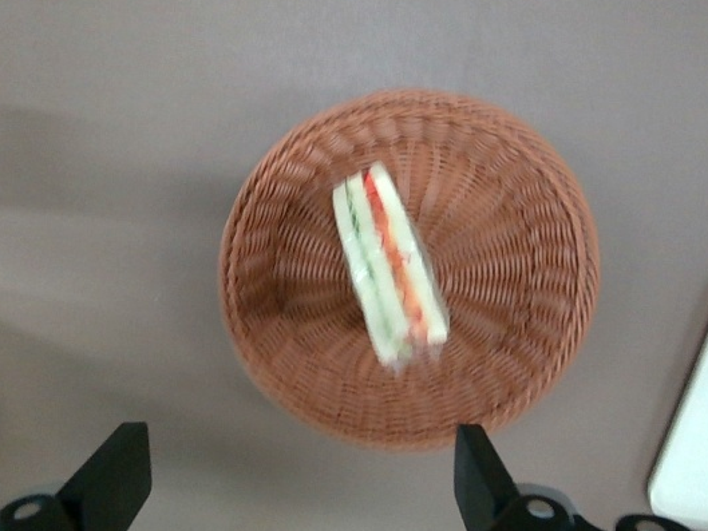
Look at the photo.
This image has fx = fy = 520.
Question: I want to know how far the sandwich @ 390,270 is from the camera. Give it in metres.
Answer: around 0.356 metres

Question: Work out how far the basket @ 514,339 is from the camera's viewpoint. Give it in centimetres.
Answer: around 44.8 centimetres

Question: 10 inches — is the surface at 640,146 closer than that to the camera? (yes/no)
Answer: no

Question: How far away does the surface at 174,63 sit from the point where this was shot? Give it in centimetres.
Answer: around 41.0 centimetres

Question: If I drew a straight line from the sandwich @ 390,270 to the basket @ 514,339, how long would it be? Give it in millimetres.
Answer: around 158 millimetres

